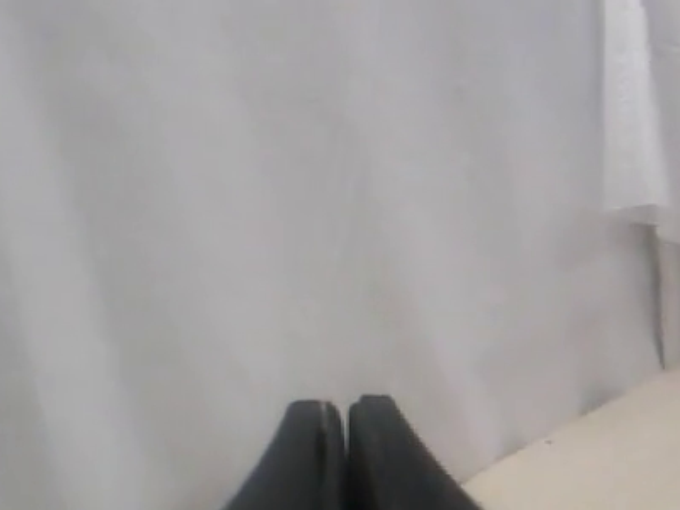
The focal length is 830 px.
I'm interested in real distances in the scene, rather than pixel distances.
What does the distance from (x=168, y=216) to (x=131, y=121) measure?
89 millimetres

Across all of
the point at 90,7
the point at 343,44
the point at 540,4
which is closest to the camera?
the point at 90,7

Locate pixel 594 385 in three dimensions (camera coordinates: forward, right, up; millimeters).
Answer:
(1138, 346, -178)

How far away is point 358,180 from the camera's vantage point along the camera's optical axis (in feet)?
2.89

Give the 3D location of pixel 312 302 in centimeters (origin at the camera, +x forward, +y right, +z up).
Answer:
(84.5, -2.8, -4.8)

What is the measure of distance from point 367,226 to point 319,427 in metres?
0.79

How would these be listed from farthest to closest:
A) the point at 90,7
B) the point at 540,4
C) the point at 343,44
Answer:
the point at 540,4
the point at 343,44
the point at 90,7

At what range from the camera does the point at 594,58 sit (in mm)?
1131

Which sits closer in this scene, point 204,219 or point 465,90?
point 204,219

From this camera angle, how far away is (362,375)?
0.88 meters

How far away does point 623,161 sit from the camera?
114.5 centimetres

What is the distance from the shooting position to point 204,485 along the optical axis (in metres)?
0.78

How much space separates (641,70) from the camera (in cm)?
113.3

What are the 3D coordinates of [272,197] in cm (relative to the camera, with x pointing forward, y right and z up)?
(81.7, -6.6, 5.6)

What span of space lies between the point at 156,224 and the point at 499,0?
20.72 inches

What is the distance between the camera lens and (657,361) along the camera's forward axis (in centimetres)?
123.5

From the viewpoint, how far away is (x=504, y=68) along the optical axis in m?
1.02

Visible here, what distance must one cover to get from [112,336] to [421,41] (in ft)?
1.55

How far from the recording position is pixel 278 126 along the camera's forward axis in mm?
822

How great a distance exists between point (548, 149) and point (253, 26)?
1.482 feet

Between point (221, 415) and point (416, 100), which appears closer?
point (221, 415)

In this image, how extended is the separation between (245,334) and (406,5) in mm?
405
